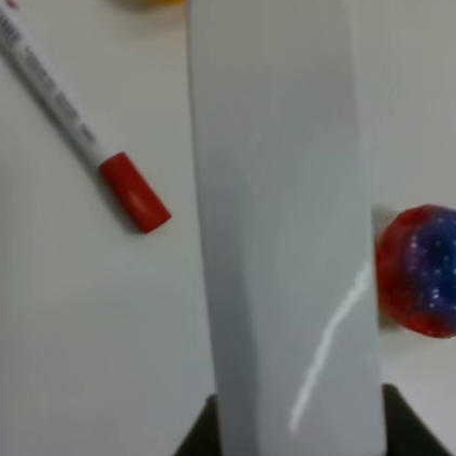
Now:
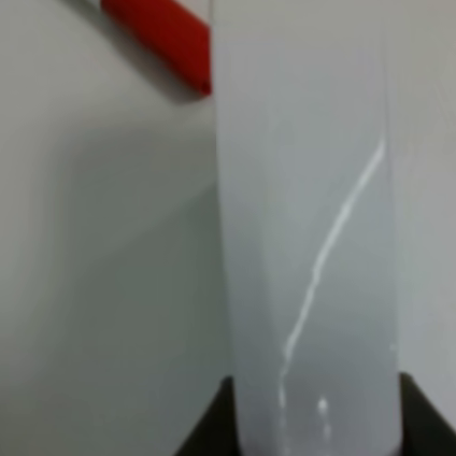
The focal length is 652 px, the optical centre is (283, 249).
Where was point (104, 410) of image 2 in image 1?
[53, 406]
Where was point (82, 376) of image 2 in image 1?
[45, 383]
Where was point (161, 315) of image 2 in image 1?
[99, 360]
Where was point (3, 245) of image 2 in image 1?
[19, 295]
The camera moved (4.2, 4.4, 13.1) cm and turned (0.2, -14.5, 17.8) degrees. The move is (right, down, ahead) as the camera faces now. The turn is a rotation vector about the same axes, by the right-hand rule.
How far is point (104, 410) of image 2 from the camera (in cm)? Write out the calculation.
Same point in image 1: (53, 406)
Lens distortion: small
Corrected for the turn = (53, 406) rotated by (-0.2, 14.5, -17.8) degrees = (280, 437)
Disparity in x = 280 - 104 = 176 px
Pixels from centre = 280 - 283 = -3 px
Depth = (focal length * move right - pixels from centre * move ahead) / disparity = (652 * 4.2 - (-3) * 13.1) / 176 = (2738.4 - (-39.3)) / 176 = 2777.7 / 176 = 15.8 cm
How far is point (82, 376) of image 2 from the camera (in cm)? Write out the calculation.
Same point in image 1: (45, 383)
Lens distortion: small
Corrected for the turn = (45, 383) rotated by (-0.2, 14.5, -17.8) degrees = (266, 417)
Disparity in x = 266 - 82 = 184 px
Pixels from centre = 266 - 283 = -17 px
Depth = (focal length * move right - pixels from centre * move ahead) / disparity = (652 * 4.2 - (-17) * 13.1) / 184 = (2738.4 - (-222.7)) / 184 = 2961.1 / 184 = 16.1 cm
